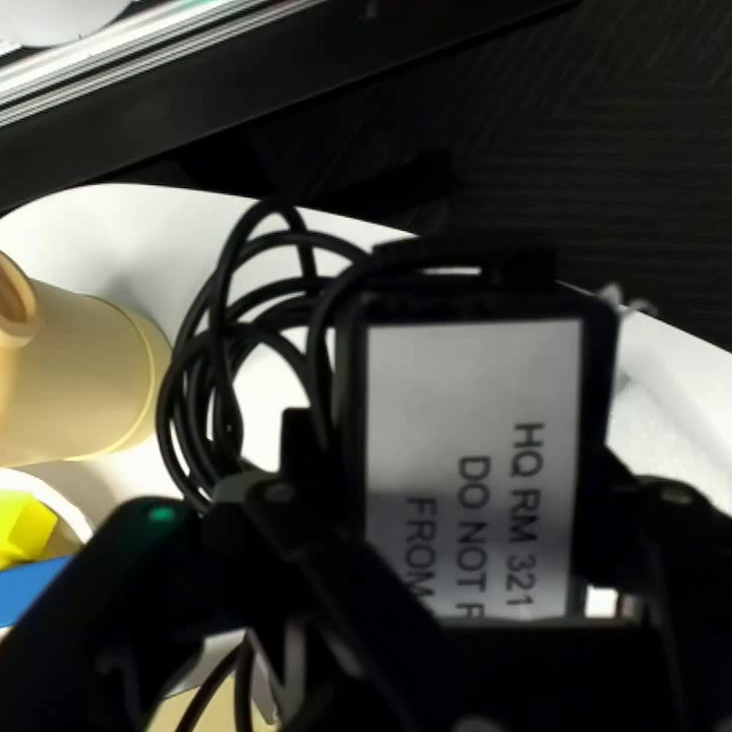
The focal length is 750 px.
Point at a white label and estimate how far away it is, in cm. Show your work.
Position in the image: (475, 382)
Endpoints: (366, 466), (576, 470)
Apparent span = √((576 - 366)² + (470 - 466)²) = 210 px
True span ≈ 3.8 cm
Distance from the camera = focal length · true span / apparent span = 750 · 3.8 / 210 = 13.6 cm
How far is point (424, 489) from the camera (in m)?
0.141
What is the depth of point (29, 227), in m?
0.492
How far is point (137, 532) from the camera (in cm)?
11.1
